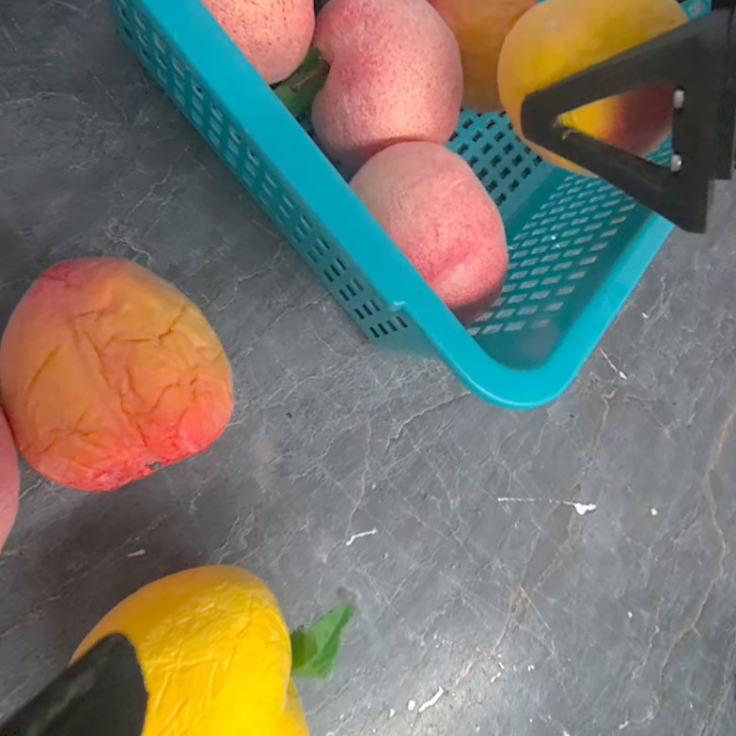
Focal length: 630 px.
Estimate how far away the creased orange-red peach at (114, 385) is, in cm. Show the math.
Real size ≈ 6.9 cm
Edges: (61, 263), (152, 471)
Size in pixels = √((152 − 61)² + (471 − 263)²) = 227 px
Depth = focal length × real size / size in pixels = 630 × 6.9 / 227 = 19.1 cm
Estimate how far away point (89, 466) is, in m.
0.194
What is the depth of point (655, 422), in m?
0.398
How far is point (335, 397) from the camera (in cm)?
29.5
